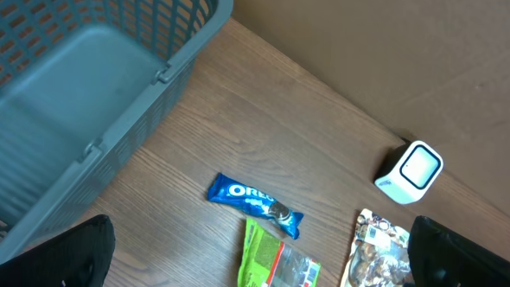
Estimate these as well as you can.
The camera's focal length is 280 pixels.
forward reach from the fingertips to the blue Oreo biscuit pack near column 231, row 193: 35 centimetres
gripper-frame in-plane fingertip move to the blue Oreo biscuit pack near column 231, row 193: 5 centimetres to the left; 26 centimetres down
